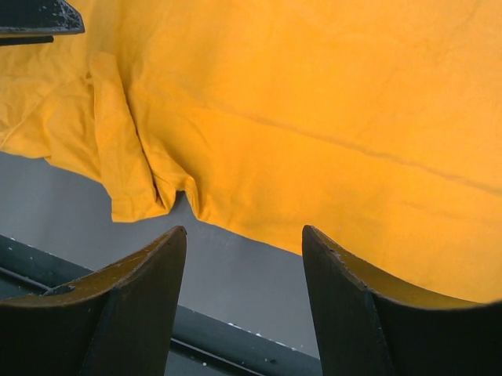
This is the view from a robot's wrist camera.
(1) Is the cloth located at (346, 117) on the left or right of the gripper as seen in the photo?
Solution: Right.
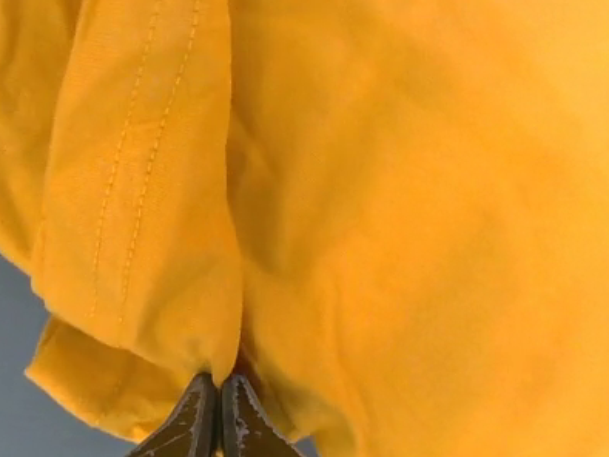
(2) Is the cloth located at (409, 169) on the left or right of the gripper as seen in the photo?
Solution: Right.
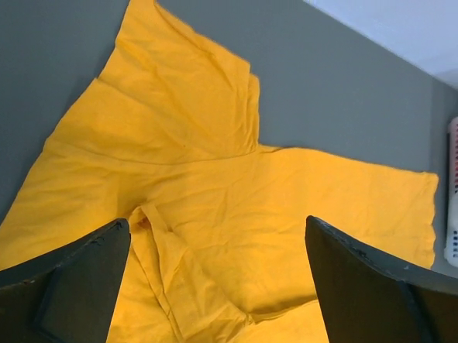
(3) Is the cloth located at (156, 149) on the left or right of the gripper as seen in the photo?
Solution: Left.
